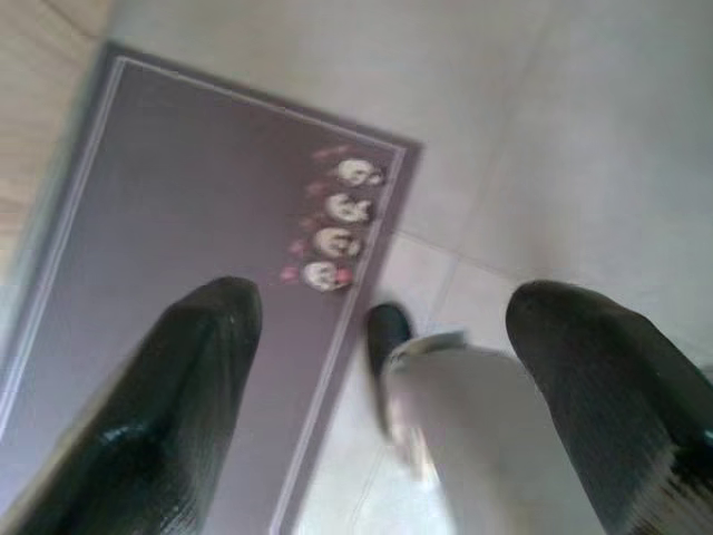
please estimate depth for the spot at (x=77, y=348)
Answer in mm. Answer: Approx. 593 millimetres
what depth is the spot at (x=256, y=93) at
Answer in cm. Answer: Approx. 61.6 centimetres
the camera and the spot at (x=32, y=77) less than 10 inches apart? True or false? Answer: False
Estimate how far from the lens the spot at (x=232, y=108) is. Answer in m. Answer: Approx. 0.612 metres
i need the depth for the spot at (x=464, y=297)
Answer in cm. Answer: Approx. 60.8 centimetres
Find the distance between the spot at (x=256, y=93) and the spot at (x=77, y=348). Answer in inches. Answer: Approx. 16.6 inches
